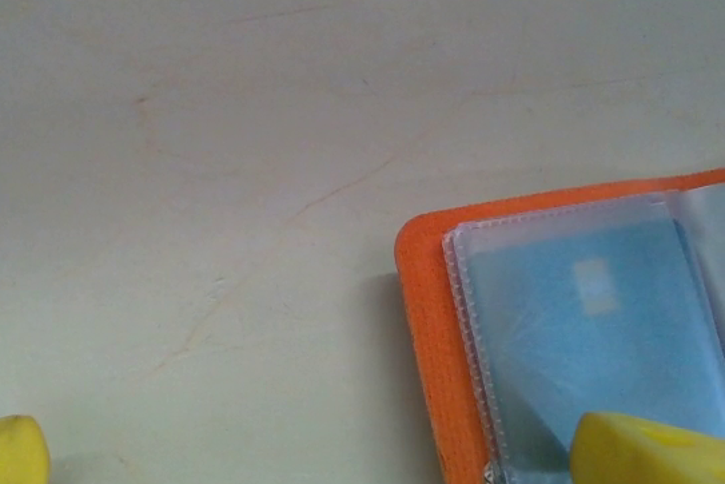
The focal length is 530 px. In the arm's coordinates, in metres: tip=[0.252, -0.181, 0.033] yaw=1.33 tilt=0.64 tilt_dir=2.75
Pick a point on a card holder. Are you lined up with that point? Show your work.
Card holder: at (438, 368)
Going straight down, the gripper lands at: (297, 426)
Offset right in the image ≈ 0.026 m
Offset up in the image ≈ 0.013 m
Image right, in the arm's axes = (cos(yaw), sin(yaw)) = (cos(1.33), sin(1.33)) = (0.238, 0.971)
Image up, in the arm's axes = (-sin(yaw), cos(yaw)) = (-0.971, 0.238)
Move = offset right × image right + offset up × image up = 0.026 × (0.238, 0.971) + 0.013 × (-0.971, 0.238) = (-0.006, 0.028) m
Target = tip + move = (0.252, -0.181) + (-0.006, 0.028) = (0.246, -0.153) m
Distance to move = √((-0.006)² + 0.028²) = 0.029 m
Lined up (within 0.02 m)? 0.029 ≥ 0.02, so no
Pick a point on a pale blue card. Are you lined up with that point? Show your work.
Pale blue card: at (592, 314)
Going straight down, the gripper lands at: (297, 426)
Offset right in the image ≈ 0.055 m
Offset up in the image ≈ 0.023 m
Image right, in the arm's axes = (cos(yaw), sin(yaw)) = (cos(1.33), sin(1.33)) = (0.238, 0.971)
Image up, in the arm's axes = (-sin(yaw), cos(yaw)) = (-0.971, 0.238)
Move = offset right × image right + offset up × image up = 0.055 × (0.238, 0.971) + 0.023 × (-0.971, 0.238) = (-0.009, 0.059) m
Target = tip + move = (0.252, -0.181) + (-0.009, 0.059) = (0.243, -0.122) m
Distance to move = √((-0.009)² + 0.059²) = 0.060 m
Lined up (within 0.02 m)? 0.060 ≥ 0.02, so no
